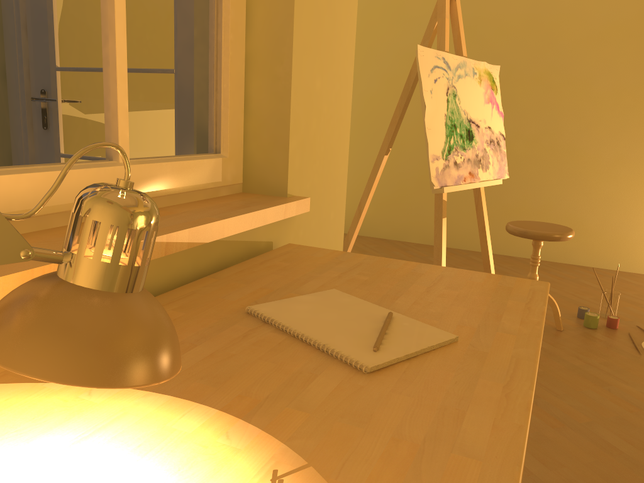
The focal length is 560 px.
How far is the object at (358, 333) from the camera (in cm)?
94.7
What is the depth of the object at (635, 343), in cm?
289.0
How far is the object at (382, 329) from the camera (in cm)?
90.1
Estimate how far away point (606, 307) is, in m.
3.21
